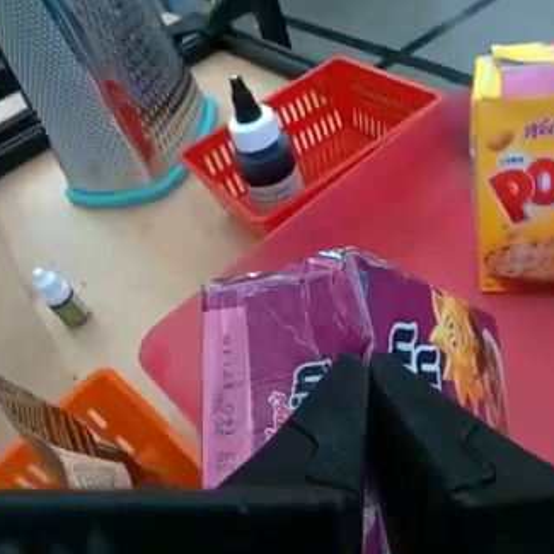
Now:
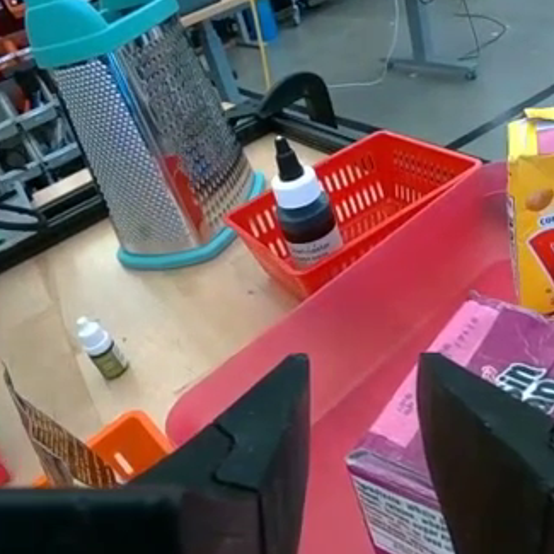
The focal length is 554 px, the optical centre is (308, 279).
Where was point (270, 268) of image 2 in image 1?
[228, 208]
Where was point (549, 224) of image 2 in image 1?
[509, 164]
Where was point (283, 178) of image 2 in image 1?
[240, 119]
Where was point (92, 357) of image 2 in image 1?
[53, 307]
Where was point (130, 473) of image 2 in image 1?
[105, 425]
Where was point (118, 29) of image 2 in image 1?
out of view
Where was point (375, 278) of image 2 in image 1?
[336, 220]
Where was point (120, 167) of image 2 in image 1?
[61, 101]
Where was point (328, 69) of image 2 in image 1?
out of view
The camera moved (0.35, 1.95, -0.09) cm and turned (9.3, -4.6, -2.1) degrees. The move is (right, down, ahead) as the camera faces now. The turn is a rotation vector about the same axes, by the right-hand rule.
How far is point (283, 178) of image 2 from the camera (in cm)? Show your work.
In image 1: (240, 119)
Lens distortion: small
Without the rotation = (240, 119) rotated by (-9.3, 4.6, 2.1) degrees = (290, 212)
Disparity in y = 212 − 178 = 34 px
Pixels from centre = 212 − 279 = -67 px
Depth = (focal length × move down − pixels from centre × move ahead) / disparity = (554 × 1.95 − (-67) × (-0.09)) / 34 = (1080.3 − 6.03) / 34 = 1074.27 / 34 = 31.6 cm
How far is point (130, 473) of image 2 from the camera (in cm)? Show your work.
In image 1: (105, 425)
Lens distortion: small
Without the rotation = (105, 425) rotated by (-9.3, 4.6, 2.1) degrees = (137, 514)
Disparity in y = 514 − 473 = 41 px
Pixels from centre = 514 − 279 = 235 px
Depth = (focal length × move down − pixels from centre × move ahead) / disparity = (554 × 1.95 − 235 × (-0.09)) / 41 = (1080.3 − (-21.15)) / 41 = 1101.45 / 41 = 26.9 cm
